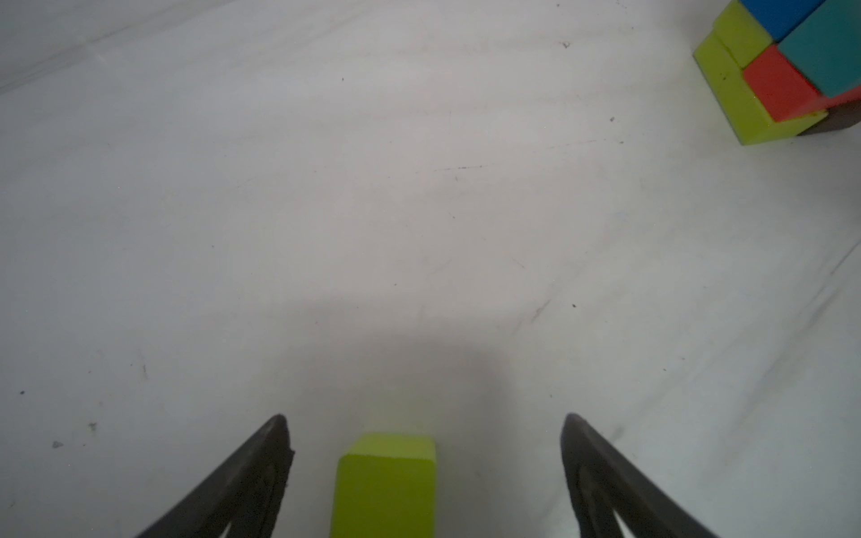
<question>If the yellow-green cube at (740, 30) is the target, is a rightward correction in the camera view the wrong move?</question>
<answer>No.</answer>
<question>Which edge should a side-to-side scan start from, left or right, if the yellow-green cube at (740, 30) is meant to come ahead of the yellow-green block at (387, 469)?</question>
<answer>Right.</answer>
